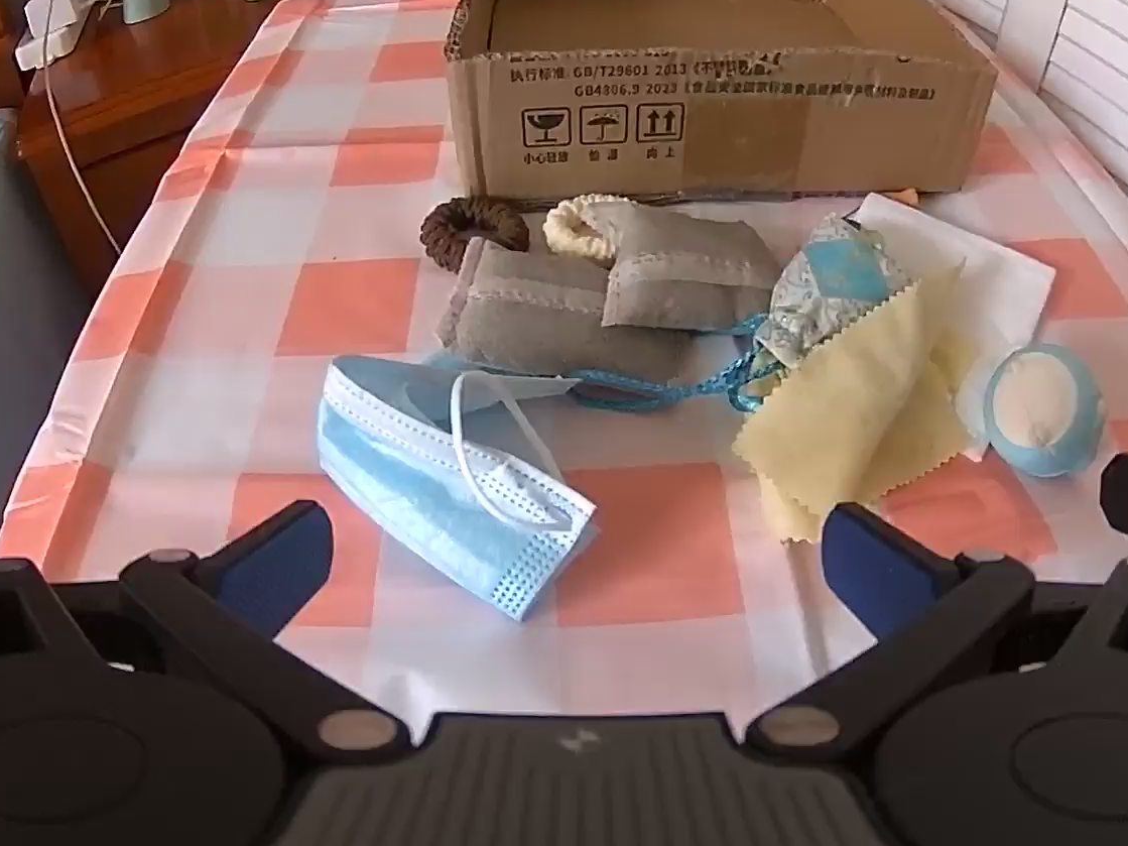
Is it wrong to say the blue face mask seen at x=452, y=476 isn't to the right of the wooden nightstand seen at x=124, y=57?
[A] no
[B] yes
[B] yes
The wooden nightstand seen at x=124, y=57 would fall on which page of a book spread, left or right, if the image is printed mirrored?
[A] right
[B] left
[A] right
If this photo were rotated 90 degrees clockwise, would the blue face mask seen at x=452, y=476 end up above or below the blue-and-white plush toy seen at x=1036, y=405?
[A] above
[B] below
[A] above
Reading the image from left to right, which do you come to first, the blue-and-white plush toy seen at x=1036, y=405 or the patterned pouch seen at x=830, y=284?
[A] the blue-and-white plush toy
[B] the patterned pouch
[B] the patterned pouch
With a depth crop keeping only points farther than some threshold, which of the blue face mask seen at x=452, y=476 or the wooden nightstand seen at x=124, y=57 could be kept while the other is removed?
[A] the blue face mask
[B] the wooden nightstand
[B] the wooden nightstand
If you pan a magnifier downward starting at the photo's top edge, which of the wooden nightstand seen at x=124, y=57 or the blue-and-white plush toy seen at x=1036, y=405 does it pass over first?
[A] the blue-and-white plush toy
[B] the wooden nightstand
[B] the wooden nightstand
